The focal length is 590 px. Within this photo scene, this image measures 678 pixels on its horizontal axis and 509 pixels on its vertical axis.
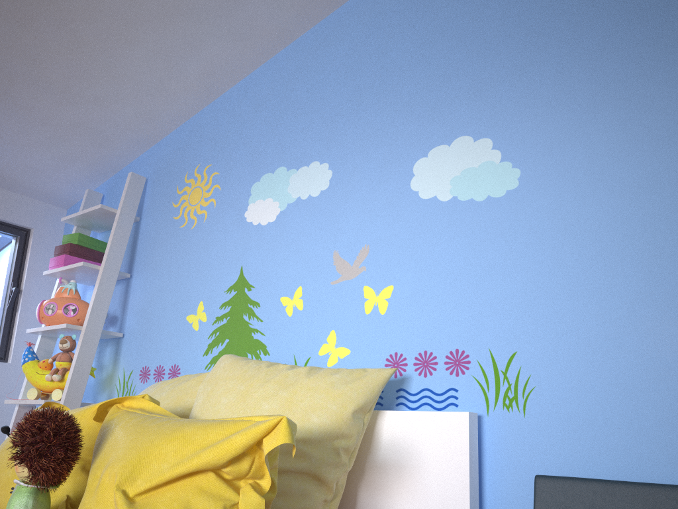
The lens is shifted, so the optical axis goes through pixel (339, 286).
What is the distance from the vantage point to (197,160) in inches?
99.2

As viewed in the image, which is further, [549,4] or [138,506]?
[549,4]

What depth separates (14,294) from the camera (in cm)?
289

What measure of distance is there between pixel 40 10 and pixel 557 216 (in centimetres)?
183

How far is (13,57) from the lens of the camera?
2.18 meters

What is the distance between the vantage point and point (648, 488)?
1.20 metres

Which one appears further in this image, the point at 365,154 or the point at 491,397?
the point at 365,154

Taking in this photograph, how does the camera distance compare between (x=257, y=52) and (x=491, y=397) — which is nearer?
(x=491, y=397)

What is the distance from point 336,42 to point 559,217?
44.1 inches

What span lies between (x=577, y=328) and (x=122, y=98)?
79.2 inches

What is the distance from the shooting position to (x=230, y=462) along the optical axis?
1174 mm

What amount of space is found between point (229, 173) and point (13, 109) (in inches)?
37.1

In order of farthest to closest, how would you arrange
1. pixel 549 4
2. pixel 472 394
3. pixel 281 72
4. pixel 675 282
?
1. pixel 281 72
2. pixel 549 4
3. pixel 472 394
4. pixel 675 282

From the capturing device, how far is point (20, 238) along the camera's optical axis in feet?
9.80

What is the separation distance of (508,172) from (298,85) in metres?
0.98

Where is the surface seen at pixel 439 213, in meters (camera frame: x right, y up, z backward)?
(0.29, 0.21, -1.71)

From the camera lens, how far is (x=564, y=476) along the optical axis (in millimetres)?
1353

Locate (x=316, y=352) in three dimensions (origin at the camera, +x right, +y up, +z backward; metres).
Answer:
(-0.07, -0.21, -1.89)

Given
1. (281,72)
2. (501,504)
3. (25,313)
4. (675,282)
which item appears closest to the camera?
(675,282)

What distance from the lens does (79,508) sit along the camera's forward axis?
1227 millimetres

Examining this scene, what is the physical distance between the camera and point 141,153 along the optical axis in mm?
2804

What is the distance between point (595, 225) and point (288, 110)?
1253mm

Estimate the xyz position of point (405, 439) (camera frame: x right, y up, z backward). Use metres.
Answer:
(0.17, -0.40, -1.53)
